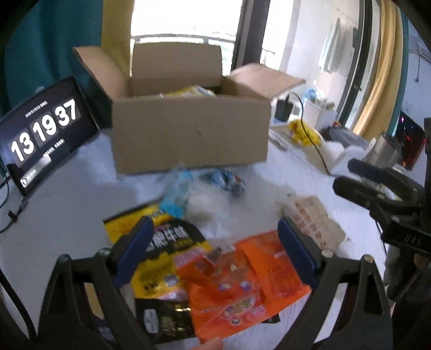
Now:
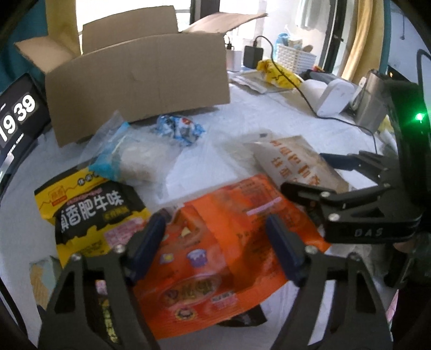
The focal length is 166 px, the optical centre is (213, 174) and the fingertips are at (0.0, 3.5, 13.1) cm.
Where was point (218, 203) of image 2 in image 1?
[256, 247]
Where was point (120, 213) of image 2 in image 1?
[187, 244]
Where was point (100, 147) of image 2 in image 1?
[165, 188]
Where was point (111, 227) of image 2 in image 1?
[179, 253]
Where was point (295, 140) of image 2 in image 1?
[311, 199]
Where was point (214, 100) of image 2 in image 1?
[256, 158]
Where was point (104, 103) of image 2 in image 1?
[168, 147]
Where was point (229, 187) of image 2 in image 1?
[264, 235]
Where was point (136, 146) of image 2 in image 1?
[201, 195]
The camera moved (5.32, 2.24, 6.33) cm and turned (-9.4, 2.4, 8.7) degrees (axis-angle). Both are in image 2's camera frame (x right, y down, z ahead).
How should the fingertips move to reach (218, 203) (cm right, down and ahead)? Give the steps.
Same point in image 1: (256, 247)
Lens distortion: too large to triangulate
Depth ≈ 11.9 cm
Right of the camera = (x − centre x) × depth / focal length = (218 − 213) × 11.9 / 166 = 0.4 cm
Down from the camera = (y − centre y) × depth / focal length = (203 − 174) × 11.9 / 166 = 2.1 cm
Offset = (right, down, depth) − fingertips = (0.4, 2.1, 11.9) − (0.0, 3.5, 13.1) = (0.4, -1.4, -1.2) cm
Would the fingertips close on that exact spot? maybe
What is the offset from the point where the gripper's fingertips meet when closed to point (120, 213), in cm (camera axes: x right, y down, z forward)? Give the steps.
Same point in image 1: (187, 244)
Lens distortion: too large to triangulate
Depth ≈ 12.5 cm
Right of the camera ≈ -8.2 cm
Down from the camera ≈ 3.5 cm
Offset = (right, down, depth) − fingertips = (-8.2, 3.5, 12.5) − (0.0, 3.5, 13.1) = (-8.2, 0.0, -0.6) cm
Would the fingertips close on that exact spot? no
